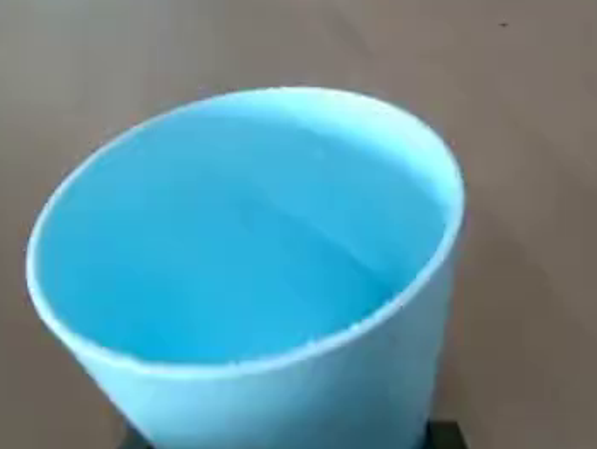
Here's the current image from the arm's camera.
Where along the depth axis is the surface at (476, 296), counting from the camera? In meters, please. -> 0.202 m
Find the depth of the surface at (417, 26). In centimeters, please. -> 35.1 cm
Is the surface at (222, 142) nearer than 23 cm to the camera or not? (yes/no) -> yes
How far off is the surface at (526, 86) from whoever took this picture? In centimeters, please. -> 29.0 cm
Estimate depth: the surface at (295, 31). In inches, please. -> 14.5 in
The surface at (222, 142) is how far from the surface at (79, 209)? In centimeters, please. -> 3.4 cm
